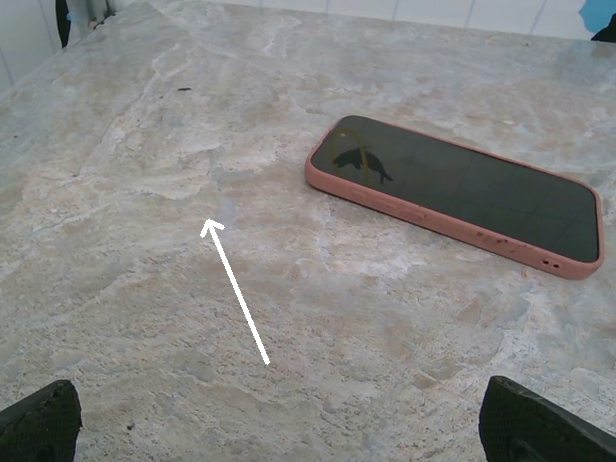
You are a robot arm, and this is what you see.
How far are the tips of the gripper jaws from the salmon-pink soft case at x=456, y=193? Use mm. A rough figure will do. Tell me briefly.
approx 164 millimetres
